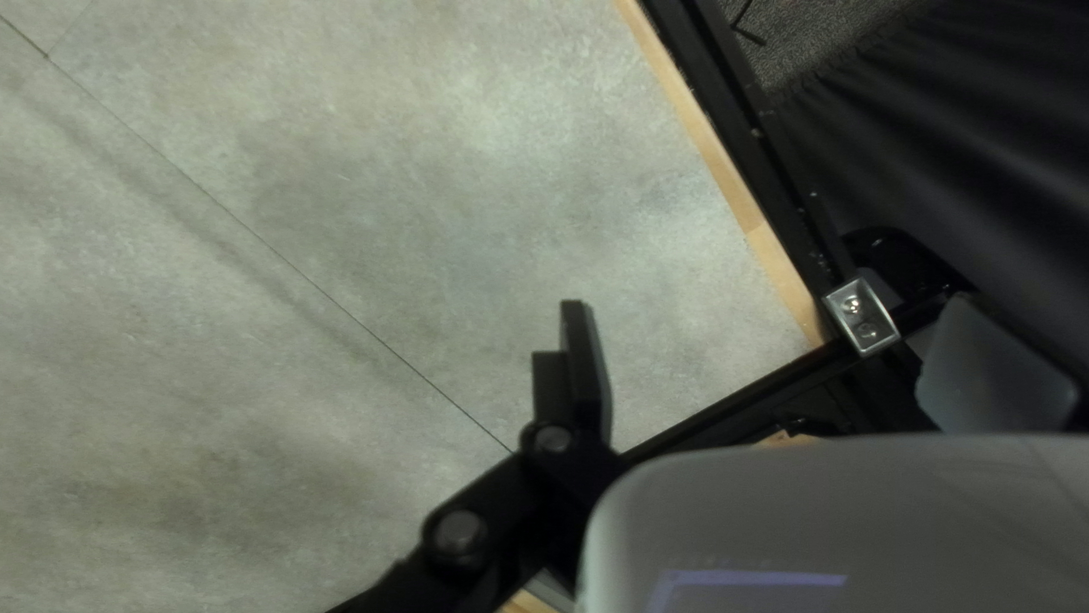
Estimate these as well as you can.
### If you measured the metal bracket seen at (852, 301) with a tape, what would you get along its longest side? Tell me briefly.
Best guess, 3.4 centimeters.

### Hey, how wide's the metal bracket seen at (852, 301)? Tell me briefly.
2.1 centimeters wide.

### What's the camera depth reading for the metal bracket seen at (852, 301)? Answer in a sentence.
Its depth is about 28.2 centimeters.

